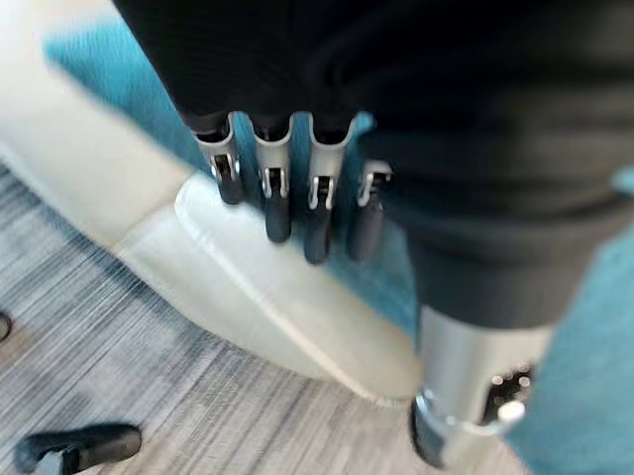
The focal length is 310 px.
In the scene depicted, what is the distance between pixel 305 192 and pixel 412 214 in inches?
4.02

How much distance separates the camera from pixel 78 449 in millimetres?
498

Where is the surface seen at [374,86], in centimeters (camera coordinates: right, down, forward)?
(0.9, -3.1, 5.6)

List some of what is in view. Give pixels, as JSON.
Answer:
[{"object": "cushion", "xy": [585, 377]}]

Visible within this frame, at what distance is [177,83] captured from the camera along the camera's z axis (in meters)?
0.077

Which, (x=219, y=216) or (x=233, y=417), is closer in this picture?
(x=219, y=216)

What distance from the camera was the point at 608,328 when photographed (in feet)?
0.347

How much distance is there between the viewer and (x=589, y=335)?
10.9 cm

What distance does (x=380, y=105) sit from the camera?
0.057 metres

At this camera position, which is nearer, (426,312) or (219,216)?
(426,312)

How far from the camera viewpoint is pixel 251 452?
68.4 cm

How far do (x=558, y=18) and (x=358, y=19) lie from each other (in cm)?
2.7

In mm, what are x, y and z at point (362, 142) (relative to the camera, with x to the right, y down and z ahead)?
(8, -25, 67)

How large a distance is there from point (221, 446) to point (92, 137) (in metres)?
0.648

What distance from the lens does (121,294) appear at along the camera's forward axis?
556 millimetres

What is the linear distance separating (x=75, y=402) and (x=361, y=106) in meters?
0.677

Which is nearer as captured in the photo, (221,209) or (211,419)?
(221,209)

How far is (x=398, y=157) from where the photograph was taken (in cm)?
5.9
